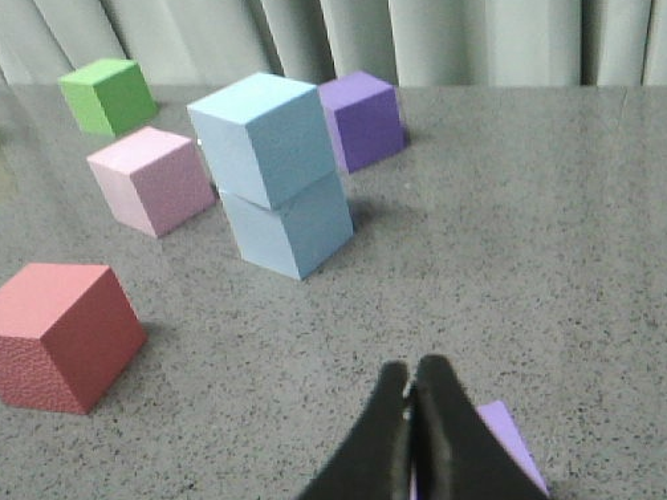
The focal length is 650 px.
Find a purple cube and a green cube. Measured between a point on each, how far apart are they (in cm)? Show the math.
Purple cube: at (360, 102), depth ≈ 54.3 cm
Green cube: at (106, 93), depth ≈ 68.7 cm
Gap in the image plane ≈ 27.8 cm
Depth gap = 68.7 - 54.3 = 14.4 cm
Distance = √(gap in the image plane² + depth gap²) = √(27.8² + 14.4²) = 31.3 cm
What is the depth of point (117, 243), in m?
0.527
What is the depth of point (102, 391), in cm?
38.6
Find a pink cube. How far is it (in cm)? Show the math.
Pixel: (150, 175)
Edges: (131, 134), (176, 225)
Size in the image = √((176 - 131)² + (225 - 134)²) = 102 px
Real size ≈ 8.5 cm
Depth = focal length × real size / size in the image = 650 × 8.5 / 102 = 54.2 cm
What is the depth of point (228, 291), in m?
0.452
